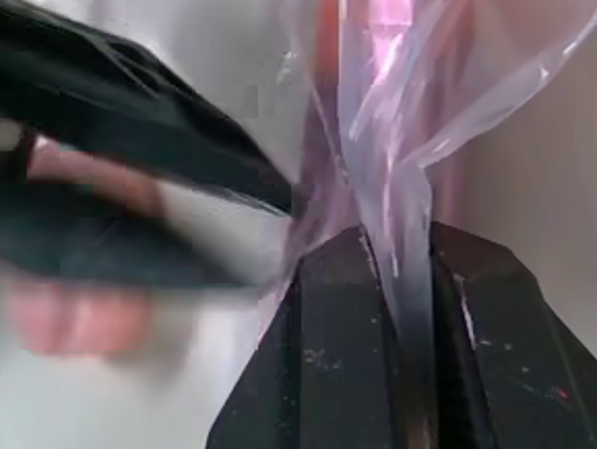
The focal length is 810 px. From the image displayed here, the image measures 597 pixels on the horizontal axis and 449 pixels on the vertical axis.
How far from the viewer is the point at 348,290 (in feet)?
0.25

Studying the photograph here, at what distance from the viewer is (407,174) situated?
90 mm

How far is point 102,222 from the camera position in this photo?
0.14m

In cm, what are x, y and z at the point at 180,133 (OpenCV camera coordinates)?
(-1.8, -1.4, 12.8)

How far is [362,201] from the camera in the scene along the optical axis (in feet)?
0.29

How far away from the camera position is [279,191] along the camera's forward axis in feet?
0.42

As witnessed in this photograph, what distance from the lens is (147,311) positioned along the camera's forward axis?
190mm

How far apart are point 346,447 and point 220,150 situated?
73mm

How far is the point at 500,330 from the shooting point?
0.238 feet

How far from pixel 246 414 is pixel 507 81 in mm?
52

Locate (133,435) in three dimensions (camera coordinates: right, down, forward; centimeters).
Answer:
(-4.0, 5.0, 20.2)

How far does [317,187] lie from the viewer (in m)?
0.12

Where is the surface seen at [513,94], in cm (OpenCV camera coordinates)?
(2.6, -1.6, 9.7)

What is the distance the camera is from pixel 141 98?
0.434 ft
